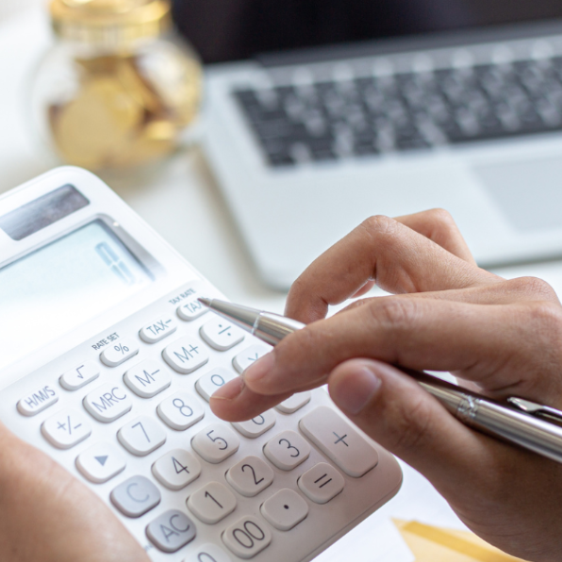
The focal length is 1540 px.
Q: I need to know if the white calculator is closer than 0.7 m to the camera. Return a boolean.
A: true
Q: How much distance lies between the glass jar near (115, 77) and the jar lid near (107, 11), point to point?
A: 0.028 m
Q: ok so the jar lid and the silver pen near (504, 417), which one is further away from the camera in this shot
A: the jar lid
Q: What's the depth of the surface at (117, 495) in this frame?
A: 0.428 m
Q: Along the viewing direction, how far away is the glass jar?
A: 0.650 m
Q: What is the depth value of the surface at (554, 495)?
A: 0.433 m
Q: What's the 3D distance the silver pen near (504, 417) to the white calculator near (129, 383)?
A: 0.111 m
